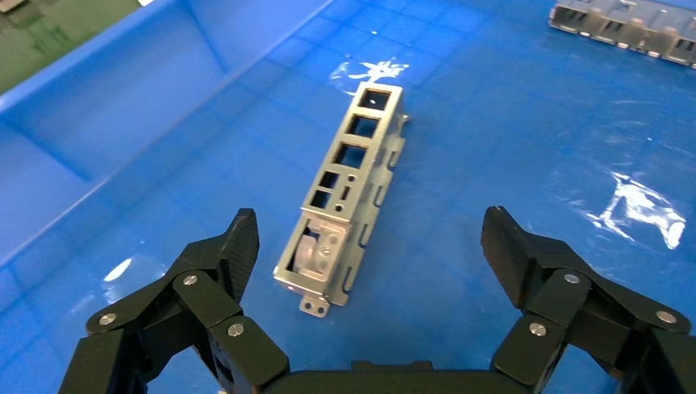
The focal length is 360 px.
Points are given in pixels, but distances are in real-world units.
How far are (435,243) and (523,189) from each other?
0.198 ft

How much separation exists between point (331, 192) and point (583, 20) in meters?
0.215

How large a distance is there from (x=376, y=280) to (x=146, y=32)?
0.698 ft

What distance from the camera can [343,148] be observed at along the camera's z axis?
0.201 meters

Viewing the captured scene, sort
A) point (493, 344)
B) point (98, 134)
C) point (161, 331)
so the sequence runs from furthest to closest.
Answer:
point (98, 134)
point (493, 344)
point (161, 331)

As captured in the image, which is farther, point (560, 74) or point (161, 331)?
point (560, 74)

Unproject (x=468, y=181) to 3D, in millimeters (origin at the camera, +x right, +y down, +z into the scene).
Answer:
(71, -9, 210)

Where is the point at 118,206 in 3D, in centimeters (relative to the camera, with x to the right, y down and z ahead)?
(-15.2, 0.6, 23.8)

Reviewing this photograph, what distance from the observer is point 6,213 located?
216 mm

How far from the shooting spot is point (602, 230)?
184 mm

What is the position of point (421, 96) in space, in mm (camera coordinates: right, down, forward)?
(51, -70, 250)

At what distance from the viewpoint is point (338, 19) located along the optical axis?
308 mm

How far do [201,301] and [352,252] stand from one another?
99mm

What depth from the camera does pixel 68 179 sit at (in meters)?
0.235

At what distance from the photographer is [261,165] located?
0.241m

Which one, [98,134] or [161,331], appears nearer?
[161,331]

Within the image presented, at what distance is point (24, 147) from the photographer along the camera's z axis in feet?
0.688

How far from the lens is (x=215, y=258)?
118mm

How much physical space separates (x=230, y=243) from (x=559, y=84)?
229 millimetres

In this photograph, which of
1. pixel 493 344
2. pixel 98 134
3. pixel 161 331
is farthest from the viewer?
pixel 98 134

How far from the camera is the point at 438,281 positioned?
0.184 metres

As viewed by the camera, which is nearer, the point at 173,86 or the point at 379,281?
the point at 379,281

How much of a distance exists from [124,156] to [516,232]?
0.842 ft
